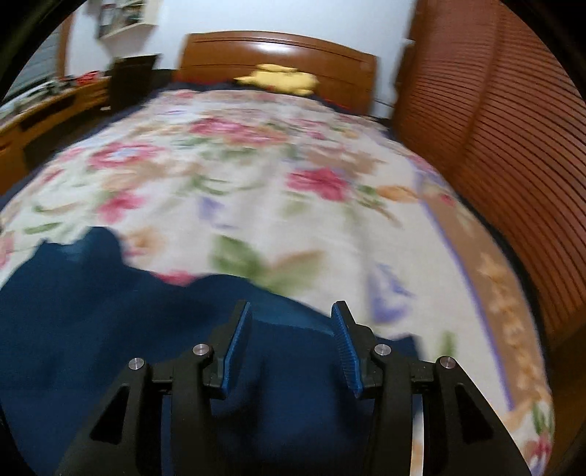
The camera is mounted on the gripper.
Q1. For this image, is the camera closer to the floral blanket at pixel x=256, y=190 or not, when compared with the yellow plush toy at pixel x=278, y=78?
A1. Yes.

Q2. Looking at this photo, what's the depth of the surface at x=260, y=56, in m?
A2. 1.082

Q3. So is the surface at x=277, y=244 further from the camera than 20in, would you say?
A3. No.

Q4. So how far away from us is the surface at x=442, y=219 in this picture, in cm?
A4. 34.2

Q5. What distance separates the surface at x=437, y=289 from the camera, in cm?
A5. 25.1

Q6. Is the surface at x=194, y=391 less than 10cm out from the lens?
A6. Yes.

